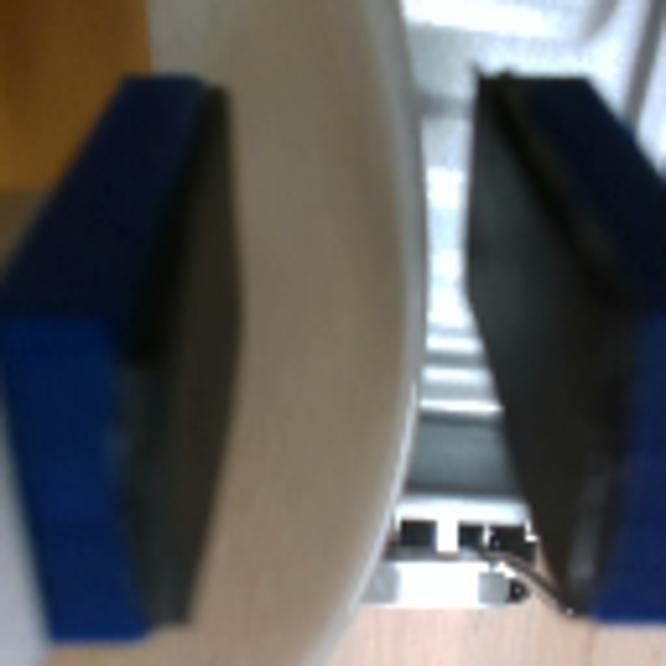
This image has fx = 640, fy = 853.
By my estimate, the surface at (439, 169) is 215 mm from the camera.
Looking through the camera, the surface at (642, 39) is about 201 mm away.
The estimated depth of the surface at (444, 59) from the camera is 200 mm.
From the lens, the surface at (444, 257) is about 227 mm away.
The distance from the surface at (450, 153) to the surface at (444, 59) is 23 mm.
